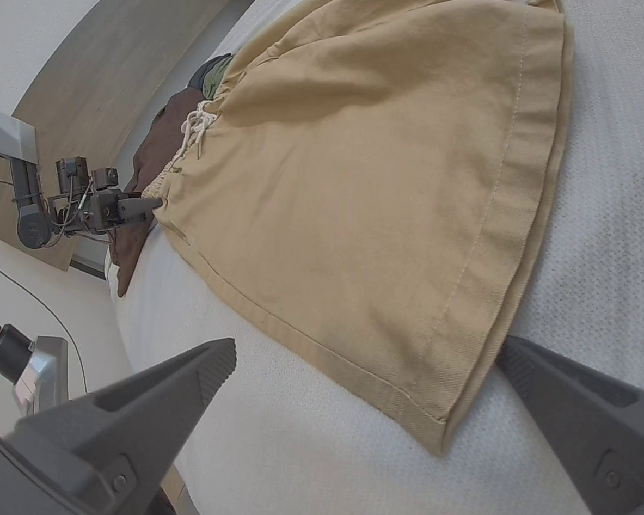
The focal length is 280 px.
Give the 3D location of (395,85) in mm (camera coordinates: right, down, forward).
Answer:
(45, -107, 151)

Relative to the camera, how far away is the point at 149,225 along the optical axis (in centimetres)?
46.2

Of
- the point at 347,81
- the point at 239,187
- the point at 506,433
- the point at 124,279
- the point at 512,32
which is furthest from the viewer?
the point at 124,279

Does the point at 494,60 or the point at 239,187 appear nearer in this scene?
the point at 494,60

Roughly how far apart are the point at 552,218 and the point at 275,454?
16.4cm

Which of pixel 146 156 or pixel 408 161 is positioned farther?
pixel 146 156

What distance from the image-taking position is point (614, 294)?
0.059 meters

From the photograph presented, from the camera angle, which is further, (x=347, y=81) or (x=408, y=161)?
(x=347, y=81)

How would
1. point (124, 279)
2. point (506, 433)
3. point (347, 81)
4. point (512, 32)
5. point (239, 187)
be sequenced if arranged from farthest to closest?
point (124, 279) → point (239, 187) → point (347, 81) → point (512, 32) → point (506, 433)

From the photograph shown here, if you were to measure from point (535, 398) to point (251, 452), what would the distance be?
0.472 ft

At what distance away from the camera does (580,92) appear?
7.5 centimetres

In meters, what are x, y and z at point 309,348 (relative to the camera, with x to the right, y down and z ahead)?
(-0.007, 0.046, 0.144)

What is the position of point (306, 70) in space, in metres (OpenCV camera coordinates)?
(-0.016, -0.143, 0.189)

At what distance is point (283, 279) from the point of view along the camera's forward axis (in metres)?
0.174

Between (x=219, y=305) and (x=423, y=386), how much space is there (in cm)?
16.6

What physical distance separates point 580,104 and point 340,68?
0.495 ft

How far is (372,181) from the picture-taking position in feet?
0.479

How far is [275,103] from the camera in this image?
0.227m

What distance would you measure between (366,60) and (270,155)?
0.342 feet

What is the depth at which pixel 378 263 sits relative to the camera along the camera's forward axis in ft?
0.429

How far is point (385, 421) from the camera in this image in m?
0.103

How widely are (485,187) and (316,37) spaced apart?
0.211 meters

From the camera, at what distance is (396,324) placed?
0.371 feet
